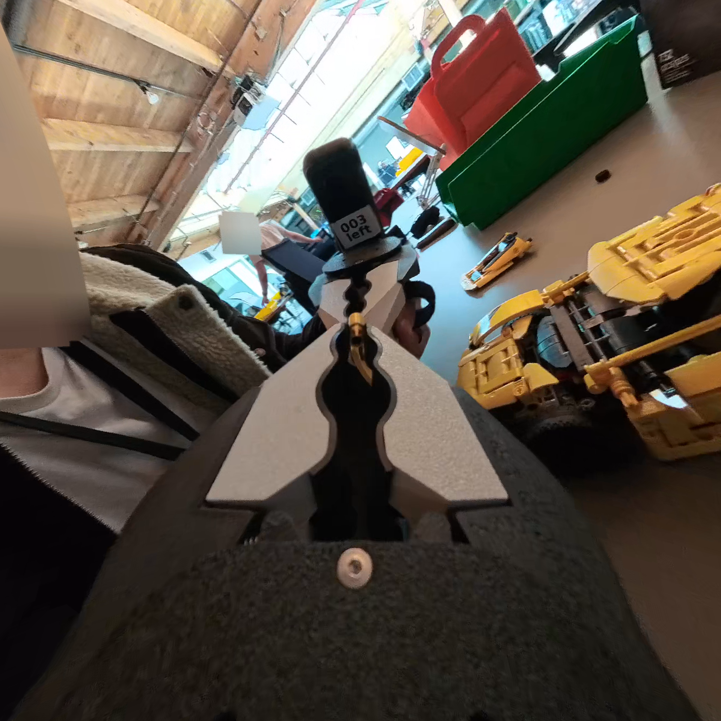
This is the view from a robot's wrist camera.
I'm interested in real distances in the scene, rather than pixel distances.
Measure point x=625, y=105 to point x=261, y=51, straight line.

524.2 centimetres

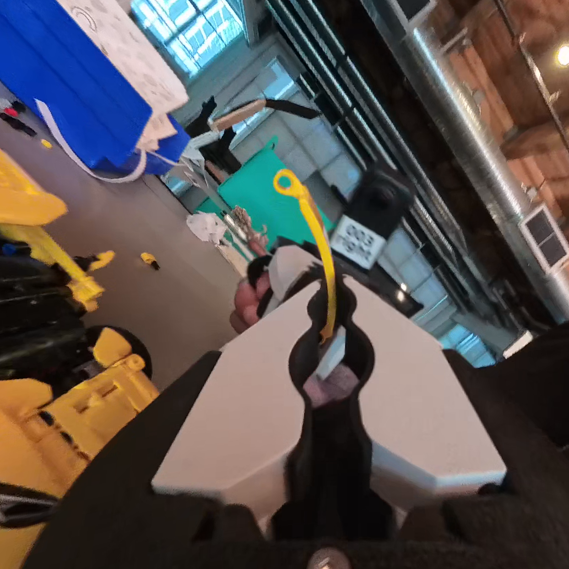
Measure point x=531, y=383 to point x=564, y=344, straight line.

6.1 centimetres

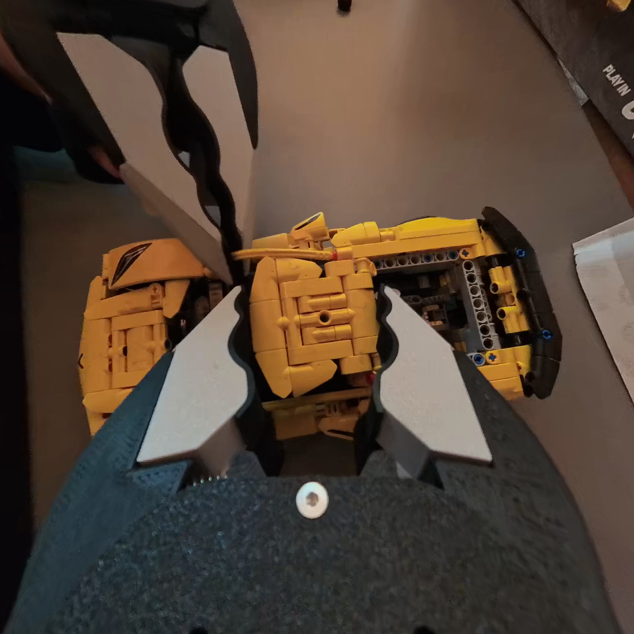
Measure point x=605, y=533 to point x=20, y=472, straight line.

38.9 centimetres

